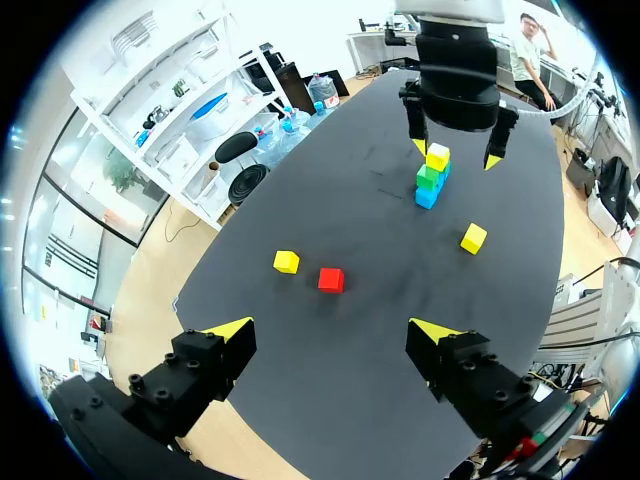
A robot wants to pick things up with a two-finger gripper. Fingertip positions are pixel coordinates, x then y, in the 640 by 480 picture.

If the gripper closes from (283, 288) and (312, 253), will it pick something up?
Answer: No

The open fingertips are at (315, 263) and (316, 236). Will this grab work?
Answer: No

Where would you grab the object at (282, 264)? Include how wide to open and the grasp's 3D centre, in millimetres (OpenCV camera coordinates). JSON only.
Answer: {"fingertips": [[275, 281], [303, 247]], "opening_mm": 79, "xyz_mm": [-70, 35, 364]}

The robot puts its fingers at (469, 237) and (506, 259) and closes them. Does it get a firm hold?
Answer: No

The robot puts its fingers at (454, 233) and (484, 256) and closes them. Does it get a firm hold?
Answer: Yes

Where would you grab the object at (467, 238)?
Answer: [[458, 233], [484, 249]]

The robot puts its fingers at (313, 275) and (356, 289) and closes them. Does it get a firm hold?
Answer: Yes

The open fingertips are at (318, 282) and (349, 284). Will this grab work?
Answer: Yes

